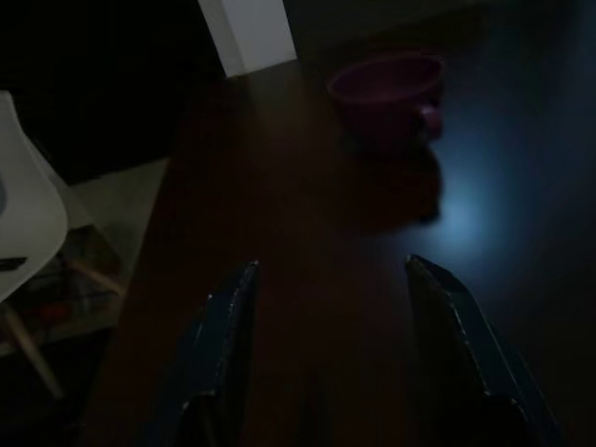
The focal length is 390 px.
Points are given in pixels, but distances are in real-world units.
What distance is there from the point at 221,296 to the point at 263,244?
0.203 m

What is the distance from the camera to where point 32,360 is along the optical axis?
35.98 inches

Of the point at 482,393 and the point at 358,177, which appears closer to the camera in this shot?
the point at 482,393

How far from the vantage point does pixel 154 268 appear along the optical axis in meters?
0.304

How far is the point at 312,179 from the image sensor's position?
13.59 inches

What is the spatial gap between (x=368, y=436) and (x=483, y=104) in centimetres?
32.2

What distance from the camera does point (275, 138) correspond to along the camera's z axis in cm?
44.0

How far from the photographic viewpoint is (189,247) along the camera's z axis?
0.314 meters

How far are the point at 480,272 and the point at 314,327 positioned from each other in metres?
0.099

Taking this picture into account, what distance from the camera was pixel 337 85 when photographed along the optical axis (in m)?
0.357

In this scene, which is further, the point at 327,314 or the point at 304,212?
the point at 304,212

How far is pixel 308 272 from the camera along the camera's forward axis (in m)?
0.252

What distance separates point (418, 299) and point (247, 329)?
4.5cm

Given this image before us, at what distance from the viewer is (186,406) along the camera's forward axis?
6.7 cm

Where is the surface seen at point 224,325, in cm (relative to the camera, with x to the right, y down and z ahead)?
(-1.5, 2.1, 7.8)

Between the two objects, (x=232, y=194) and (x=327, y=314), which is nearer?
(x=327, y=314)

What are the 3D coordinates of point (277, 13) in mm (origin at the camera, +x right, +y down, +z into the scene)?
(-50, -501, 909)
